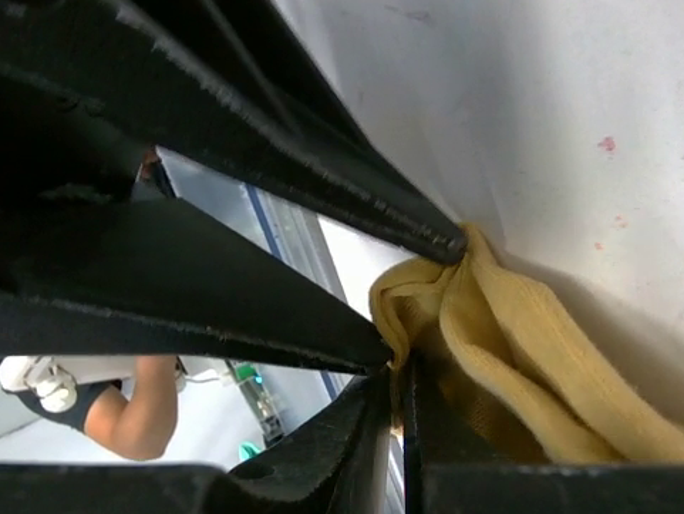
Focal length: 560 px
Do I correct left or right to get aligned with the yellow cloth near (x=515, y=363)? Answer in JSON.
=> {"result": "right"}
